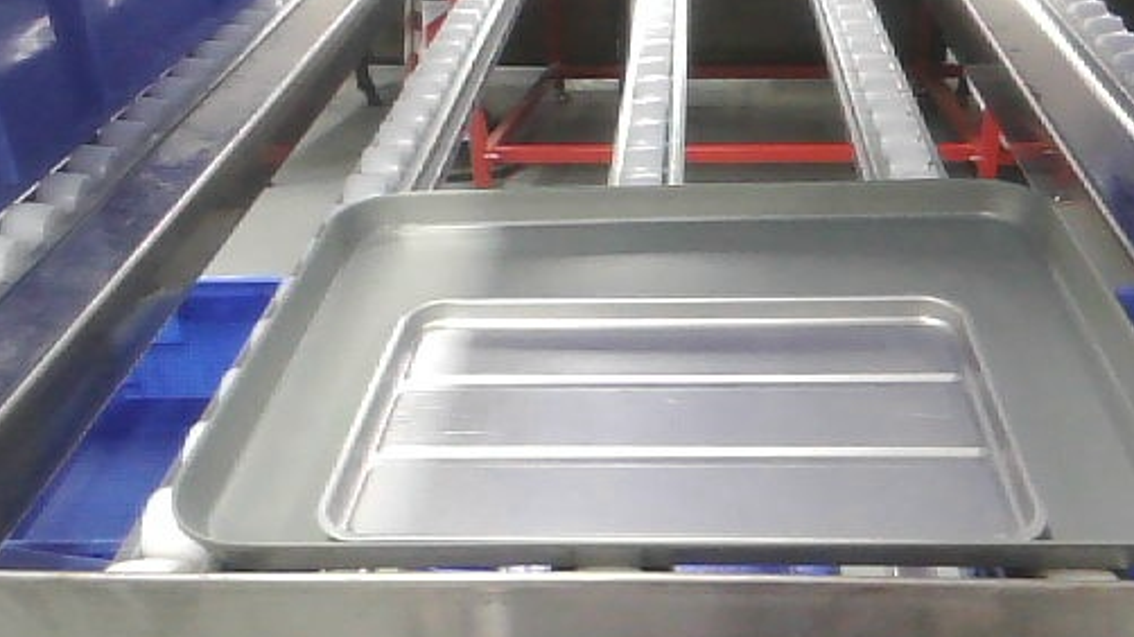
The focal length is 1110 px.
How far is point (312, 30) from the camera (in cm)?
75.2
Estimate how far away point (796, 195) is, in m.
0.549
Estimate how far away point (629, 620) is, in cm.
32.9
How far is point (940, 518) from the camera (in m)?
0.366
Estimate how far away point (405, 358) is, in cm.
44.9
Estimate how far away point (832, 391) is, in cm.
42.6
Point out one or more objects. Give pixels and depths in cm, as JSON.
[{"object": "silver metal tray", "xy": [518, 373], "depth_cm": 44.0}, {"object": "far left roller track", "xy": [62, 190], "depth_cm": 59.9}]
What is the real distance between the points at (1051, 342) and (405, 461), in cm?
26.2
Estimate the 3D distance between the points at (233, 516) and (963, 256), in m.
0.330
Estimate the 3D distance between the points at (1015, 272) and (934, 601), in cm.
22.5
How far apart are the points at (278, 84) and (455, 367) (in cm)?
31.7
